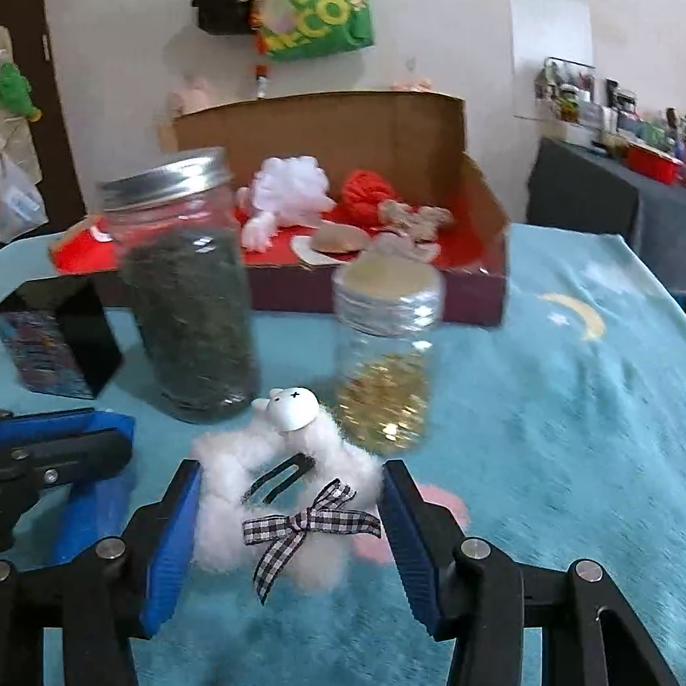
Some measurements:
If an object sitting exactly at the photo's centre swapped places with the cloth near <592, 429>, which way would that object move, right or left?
Right.

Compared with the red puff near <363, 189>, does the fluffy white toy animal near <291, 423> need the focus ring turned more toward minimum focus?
Yes.

